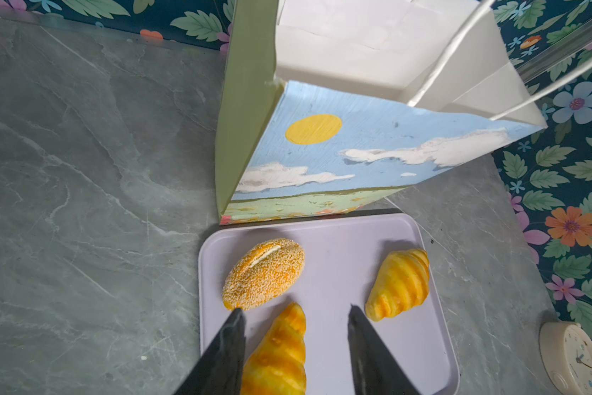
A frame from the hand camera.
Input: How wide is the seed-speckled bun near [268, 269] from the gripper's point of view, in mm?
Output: Close to 60 mm.
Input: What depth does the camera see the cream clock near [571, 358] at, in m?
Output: The camera is 0.462 m from the cream clock near [571, 358].
